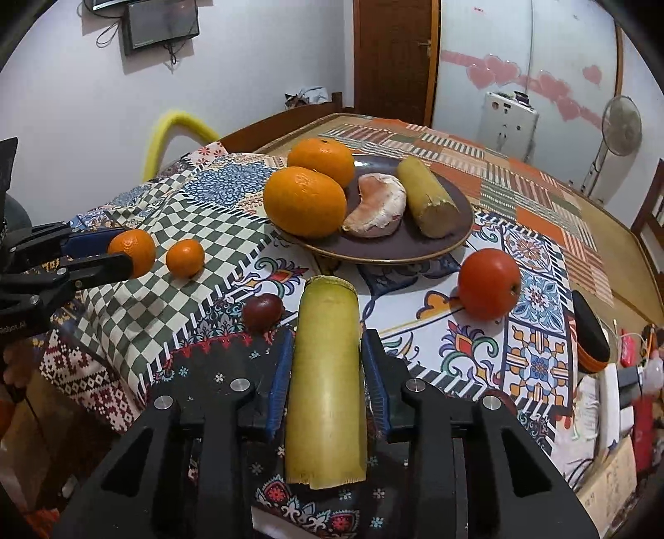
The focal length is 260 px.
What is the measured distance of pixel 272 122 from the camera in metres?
0.85

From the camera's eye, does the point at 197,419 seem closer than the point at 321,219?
Yes

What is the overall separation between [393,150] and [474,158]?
34.6 cm

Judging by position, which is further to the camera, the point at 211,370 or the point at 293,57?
the point at 293,57

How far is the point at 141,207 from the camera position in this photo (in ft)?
1.08

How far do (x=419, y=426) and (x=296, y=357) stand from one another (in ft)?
0.22

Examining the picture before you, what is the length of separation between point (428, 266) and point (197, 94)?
1.49 meters

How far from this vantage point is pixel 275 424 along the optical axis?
6.9 centimetres

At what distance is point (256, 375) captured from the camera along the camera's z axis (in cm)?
8.5

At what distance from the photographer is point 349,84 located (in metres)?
2.21

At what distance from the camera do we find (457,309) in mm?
167

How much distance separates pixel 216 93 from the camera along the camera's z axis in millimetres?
1110

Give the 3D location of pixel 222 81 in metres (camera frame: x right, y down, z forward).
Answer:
(-0.597, -1.138, 1.093)

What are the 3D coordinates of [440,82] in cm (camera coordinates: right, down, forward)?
(86.9, -145.0, 137.7)

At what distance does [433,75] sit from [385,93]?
0.89 metres

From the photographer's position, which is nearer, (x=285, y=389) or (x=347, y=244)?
(x=285, y=389)

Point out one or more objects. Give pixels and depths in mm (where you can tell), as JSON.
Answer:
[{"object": "black-orange case", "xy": [589, 332]}, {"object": "red tomato", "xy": [488, 283], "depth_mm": 138}, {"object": "peeled pomelo segment", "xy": [379, 207], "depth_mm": 198}, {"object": "dark plum", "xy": [262, 312], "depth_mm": 153}, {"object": "brown plate", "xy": [452, 236], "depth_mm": 189}]

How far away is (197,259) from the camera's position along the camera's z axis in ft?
0.61
